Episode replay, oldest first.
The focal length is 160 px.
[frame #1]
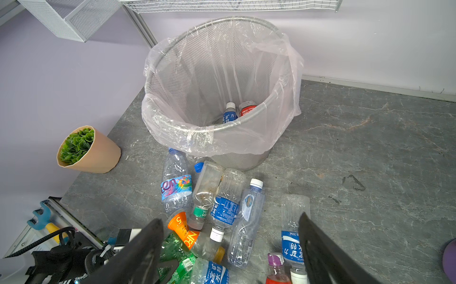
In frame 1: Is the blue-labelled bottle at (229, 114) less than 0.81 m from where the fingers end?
Yes

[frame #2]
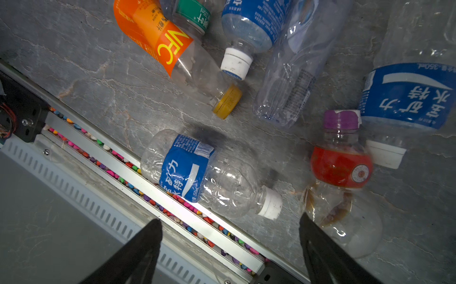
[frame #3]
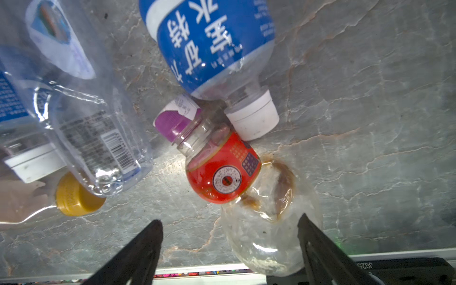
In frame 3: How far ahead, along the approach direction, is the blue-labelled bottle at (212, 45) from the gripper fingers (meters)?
0.018 m

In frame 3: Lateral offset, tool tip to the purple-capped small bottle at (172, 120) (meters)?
Left: 0.036 m

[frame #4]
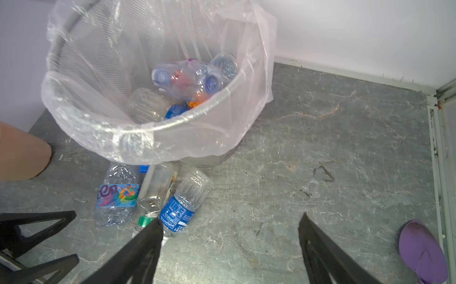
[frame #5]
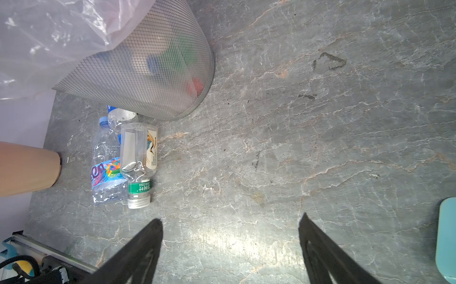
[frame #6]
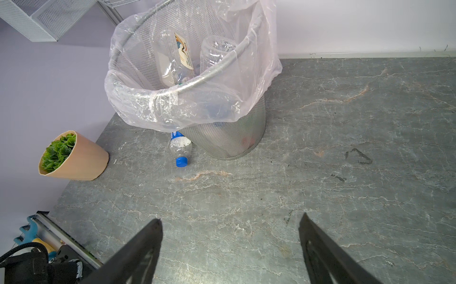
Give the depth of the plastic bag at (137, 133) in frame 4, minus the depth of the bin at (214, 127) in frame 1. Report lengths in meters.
-0.075 m

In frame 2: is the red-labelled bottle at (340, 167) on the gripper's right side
Yes

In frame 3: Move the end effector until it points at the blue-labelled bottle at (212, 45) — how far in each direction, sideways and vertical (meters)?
Left: 0.007 m, up: 0.090 m

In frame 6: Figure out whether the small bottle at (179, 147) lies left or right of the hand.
Left

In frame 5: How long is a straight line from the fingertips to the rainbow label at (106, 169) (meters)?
0.376 m

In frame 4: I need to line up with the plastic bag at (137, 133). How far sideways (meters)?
Left: 0.083 m

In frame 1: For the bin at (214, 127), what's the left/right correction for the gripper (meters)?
Left: 0.019 m

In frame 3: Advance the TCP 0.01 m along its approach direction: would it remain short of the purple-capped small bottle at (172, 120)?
Yes

